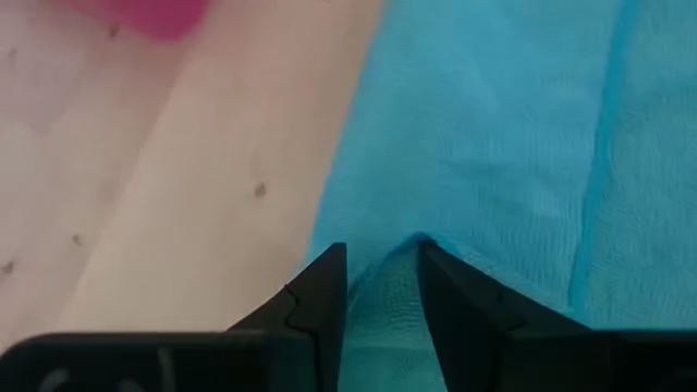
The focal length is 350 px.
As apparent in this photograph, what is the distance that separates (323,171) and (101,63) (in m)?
0.114

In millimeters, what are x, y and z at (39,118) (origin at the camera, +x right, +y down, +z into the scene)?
(-140, -37, 157)

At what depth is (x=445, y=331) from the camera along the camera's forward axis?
8.3cm

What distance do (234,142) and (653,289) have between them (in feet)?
0.527

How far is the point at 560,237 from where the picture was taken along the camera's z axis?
4.71 inches

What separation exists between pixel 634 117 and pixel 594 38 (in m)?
0.031

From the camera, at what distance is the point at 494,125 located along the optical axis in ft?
0.418

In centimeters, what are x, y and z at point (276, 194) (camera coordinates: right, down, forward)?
(-2.9, -0.2, 13.9)

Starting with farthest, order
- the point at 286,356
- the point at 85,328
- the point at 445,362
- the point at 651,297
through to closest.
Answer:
the point at 85,328, the point at 651,297, the point at 445,362, the point at 286,356

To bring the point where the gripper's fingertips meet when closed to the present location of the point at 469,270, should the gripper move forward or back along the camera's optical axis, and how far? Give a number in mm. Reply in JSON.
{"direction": "back", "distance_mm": 25}

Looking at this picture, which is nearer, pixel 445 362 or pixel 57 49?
pixel 445 362

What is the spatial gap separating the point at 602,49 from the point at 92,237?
0.698ft

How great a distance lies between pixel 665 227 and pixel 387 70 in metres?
0.111

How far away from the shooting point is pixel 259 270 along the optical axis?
13.7 cm

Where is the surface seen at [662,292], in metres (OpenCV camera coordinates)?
(0.104, 0.031, 0.117)

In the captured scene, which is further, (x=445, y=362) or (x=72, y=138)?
(x=72, y=138)

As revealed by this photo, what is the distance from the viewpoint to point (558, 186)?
0.122 m

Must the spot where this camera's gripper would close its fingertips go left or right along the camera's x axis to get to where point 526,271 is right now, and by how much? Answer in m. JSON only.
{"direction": "right", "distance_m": 0.050}

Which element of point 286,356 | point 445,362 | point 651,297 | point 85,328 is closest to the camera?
point 286,356

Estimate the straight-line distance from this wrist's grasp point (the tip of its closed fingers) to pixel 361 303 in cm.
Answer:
2.5

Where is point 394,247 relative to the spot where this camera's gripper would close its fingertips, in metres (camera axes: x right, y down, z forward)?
(0.006, -0.002, 0.018)

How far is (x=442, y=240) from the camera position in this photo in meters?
0.126

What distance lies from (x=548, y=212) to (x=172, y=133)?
14.9 centimetres

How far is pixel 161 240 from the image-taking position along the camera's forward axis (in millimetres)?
143

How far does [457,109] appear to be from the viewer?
0.130m

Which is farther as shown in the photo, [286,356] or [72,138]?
[72,138]

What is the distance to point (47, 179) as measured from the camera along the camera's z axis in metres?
0.154
